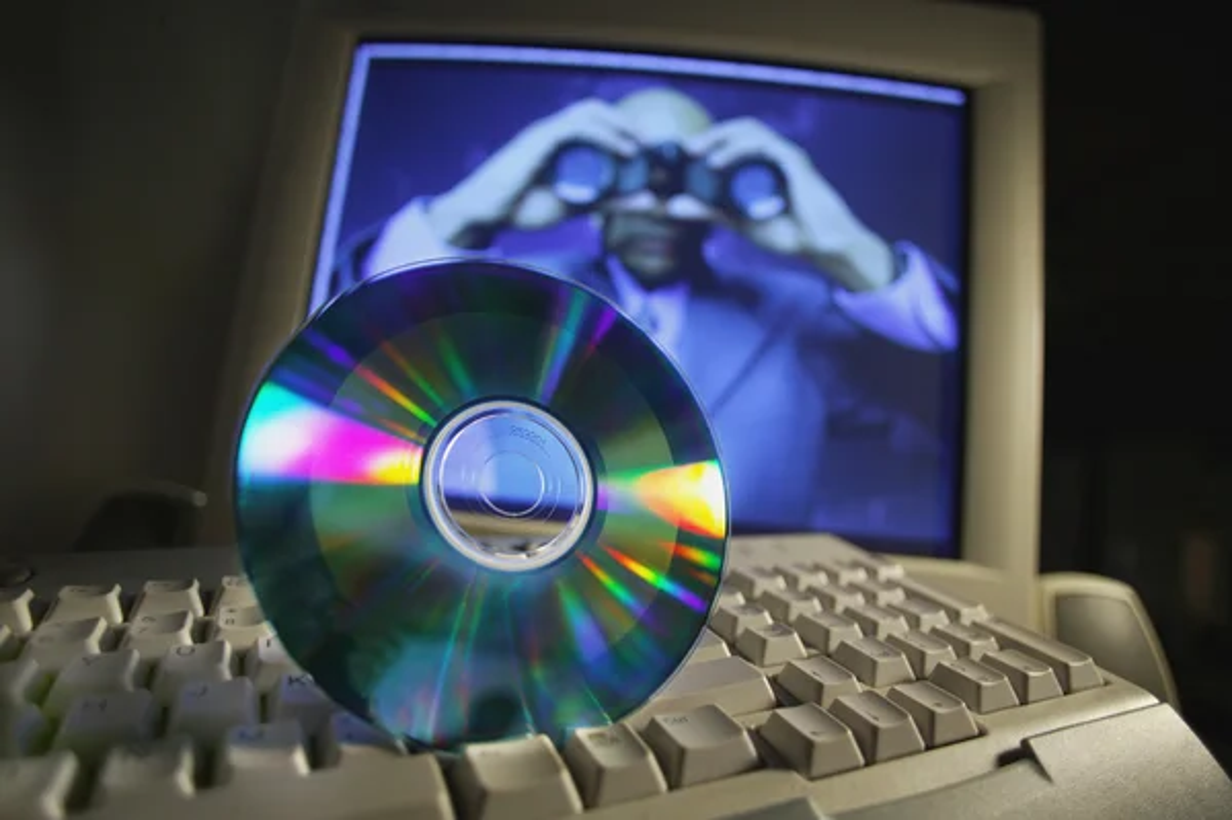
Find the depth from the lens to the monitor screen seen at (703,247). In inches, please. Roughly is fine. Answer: Somewhere near 15 in.
